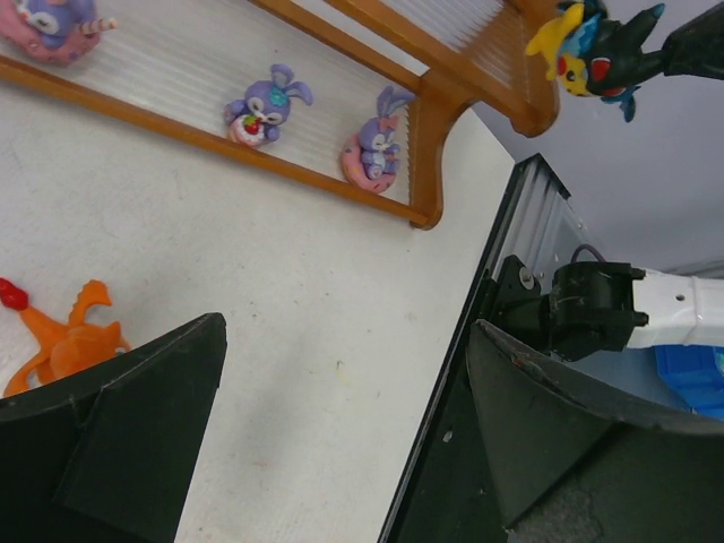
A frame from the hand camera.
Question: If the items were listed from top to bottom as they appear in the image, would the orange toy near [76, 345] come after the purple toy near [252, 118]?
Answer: Yes.

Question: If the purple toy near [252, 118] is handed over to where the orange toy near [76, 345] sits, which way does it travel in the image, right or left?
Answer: Left.

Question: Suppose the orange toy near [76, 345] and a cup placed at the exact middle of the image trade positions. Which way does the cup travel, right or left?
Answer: Left.

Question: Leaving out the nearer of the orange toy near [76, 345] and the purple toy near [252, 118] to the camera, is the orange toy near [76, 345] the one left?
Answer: No.

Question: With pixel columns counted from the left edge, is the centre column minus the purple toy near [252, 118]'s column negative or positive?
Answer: Positive.

